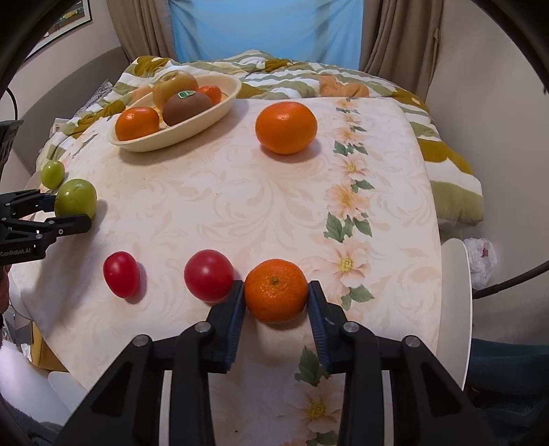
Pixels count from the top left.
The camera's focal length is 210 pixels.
Seen from the camera, the point at (249, 169) lies at a depth of 187 mm.
In camera coordinates, the point at (244, 105) has a depth of 255 mm.
As the crow flies, the point at (284, 293) to the point at (290, 277) is 9 mm.
In camera coordinates, the point at (233, 134) has a depth of 218 mm.
The distance from the camera to the point at (290, 277) is 106 mm.
The distance between the lens and the point at (284, 293) is 101 mm.
